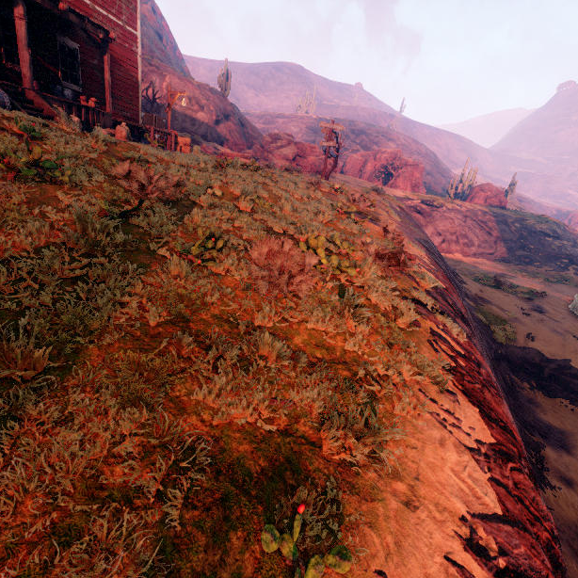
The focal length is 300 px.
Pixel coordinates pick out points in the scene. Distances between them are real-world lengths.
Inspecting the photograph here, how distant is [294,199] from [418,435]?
8.02 m

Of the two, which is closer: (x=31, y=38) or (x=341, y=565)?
(x=341, y=565)

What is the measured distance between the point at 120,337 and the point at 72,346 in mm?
403

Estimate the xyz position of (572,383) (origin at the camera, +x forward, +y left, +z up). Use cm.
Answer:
(1296, -1233, -410)

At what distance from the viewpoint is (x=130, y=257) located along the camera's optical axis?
412 centimetres

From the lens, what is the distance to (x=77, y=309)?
2.84 meters

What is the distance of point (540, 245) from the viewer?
33476mm

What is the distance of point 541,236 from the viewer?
3433cm

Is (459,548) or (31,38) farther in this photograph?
(31,38)

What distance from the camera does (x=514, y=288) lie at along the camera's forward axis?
2204 cm

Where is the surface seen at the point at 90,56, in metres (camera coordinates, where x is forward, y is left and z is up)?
(13.28, 8.62, 10.10)

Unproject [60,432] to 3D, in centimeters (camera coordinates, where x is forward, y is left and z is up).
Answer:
(202, 153, -96)

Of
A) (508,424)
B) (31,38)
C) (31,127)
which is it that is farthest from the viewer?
(31,38)

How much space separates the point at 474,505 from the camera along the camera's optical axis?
2.82 meters

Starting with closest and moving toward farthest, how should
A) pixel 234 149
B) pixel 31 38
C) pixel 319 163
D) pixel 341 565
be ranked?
pixel 341 565 < pixel 31 38 < pixel 319 163 < pixel 234 149

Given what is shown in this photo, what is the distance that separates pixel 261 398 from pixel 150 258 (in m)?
2.66

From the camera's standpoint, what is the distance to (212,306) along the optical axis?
12.6 feet

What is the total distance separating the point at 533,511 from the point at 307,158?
32.1 metres

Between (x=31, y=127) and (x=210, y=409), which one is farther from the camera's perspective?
(x=31, y=127)

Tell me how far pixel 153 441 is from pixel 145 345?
3.29 feet

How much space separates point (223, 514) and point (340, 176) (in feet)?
113

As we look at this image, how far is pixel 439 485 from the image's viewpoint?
2.83 m

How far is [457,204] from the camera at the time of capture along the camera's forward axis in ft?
116
